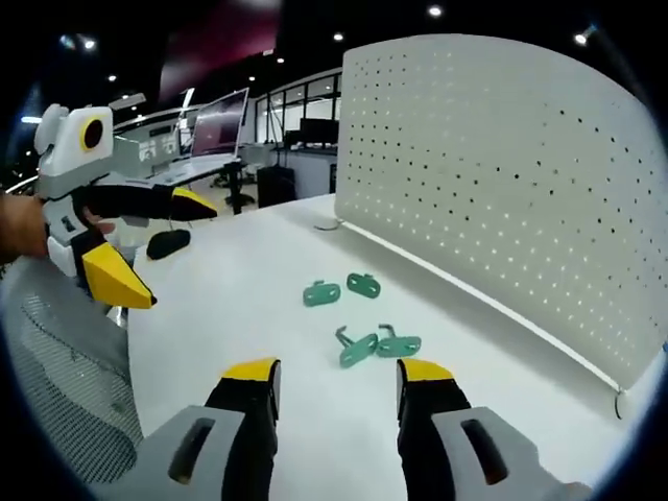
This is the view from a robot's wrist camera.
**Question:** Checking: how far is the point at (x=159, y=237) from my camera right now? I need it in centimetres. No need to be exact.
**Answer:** 32 centimetres from the camera.

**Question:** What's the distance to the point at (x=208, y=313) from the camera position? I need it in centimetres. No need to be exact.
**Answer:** Depth: 22 centimetres.

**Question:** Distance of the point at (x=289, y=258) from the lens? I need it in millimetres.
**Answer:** Depth: 336 millimetres.

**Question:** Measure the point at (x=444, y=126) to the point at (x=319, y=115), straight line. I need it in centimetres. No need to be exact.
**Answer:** About 471 centimetres.

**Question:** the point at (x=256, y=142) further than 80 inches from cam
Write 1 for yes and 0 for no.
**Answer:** 1

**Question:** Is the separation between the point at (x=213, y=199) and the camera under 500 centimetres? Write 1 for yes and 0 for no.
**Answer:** 1

